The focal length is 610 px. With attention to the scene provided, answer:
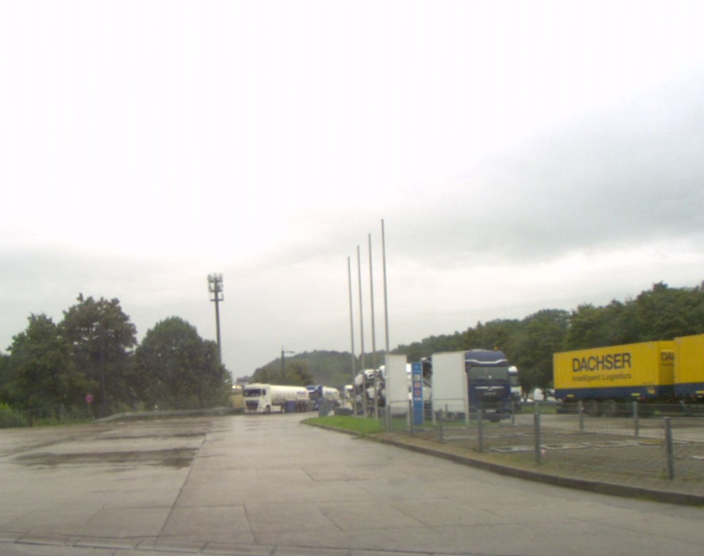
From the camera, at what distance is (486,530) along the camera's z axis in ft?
23.8

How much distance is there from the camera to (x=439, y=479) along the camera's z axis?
11743 mm

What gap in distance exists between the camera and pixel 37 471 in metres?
13.4

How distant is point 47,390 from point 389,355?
36.5 m

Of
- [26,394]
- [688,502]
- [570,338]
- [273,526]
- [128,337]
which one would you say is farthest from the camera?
[570,338]

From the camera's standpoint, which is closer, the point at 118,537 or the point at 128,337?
the point at 118,537

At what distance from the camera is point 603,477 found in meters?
10.6

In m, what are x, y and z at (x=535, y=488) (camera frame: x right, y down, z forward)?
(3.09, 3.59, 10.61)

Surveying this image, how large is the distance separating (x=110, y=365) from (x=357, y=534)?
5277cm

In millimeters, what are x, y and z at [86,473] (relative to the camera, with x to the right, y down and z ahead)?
(-6251, 4471, 12930)

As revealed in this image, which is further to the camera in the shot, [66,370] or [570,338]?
[570,338]

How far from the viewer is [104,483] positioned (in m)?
11.2

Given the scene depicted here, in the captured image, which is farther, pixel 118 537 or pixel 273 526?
pixel 273 526

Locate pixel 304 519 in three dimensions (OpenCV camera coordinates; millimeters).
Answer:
(-629, 3221, 7785)

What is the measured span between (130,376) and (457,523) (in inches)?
2143

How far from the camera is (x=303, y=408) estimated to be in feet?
249

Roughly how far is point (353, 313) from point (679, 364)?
16.5m

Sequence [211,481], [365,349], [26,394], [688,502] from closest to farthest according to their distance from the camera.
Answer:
1. [688,502]
2. [211,481]
3. [365,349]
4. [26,394]

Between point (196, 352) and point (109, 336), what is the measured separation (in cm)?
1000

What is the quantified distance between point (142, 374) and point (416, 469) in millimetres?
49017

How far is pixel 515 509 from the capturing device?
8.60 metres

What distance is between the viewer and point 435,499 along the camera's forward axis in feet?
31.2

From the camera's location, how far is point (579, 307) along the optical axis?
65.4 meters
